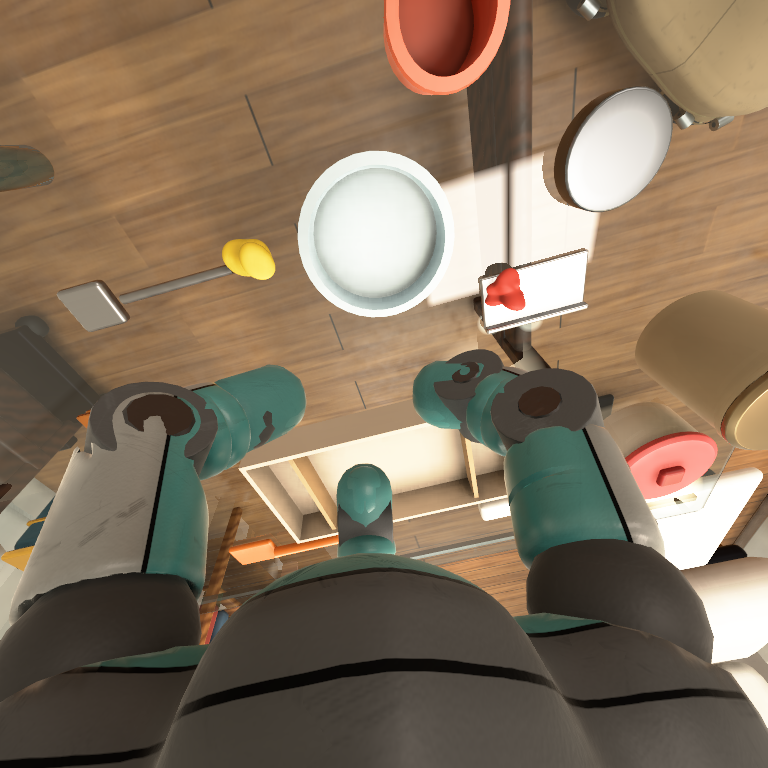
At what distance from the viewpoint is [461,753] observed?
0.022 m

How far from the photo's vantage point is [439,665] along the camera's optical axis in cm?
2.5

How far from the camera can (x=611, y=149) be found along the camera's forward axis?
0.736 feet

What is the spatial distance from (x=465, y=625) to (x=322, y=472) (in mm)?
397

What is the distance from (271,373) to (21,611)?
0.220 ft

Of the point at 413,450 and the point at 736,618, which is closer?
the point at 413,450

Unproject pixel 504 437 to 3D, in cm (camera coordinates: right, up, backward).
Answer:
(2.8, -1.2, -7.8)

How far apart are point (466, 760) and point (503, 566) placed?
260.4 centimetres

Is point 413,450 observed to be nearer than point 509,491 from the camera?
No

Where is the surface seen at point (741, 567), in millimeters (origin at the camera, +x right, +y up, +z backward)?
(1429, -734, -1360)

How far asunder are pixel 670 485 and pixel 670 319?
0.647 feet

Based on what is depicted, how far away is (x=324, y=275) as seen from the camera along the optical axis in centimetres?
25.6

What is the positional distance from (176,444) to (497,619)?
2.54 inches

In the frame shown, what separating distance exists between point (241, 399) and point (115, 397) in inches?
1.04

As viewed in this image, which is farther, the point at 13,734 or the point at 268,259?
the point at 268,259

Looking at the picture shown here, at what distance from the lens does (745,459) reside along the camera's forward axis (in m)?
1.746

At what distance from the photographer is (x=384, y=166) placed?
214mm

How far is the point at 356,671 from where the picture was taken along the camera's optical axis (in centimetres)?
2.4

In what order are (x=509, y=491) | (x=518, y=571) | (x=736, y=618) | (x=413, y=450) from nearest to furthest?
(x=509, y=491) → (x=413, y=450) → (x=736, y=618) → (x=518, y=571)

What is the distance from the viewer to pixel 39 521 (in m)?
0.326

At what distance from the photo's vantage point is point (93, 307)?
0.871 ft

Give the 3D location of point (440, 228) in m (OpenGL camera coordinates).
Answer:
(0.040, 0.110, -0.240)

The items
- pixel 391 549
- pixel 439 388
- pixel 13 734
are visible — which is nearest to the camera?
pixel 13 734
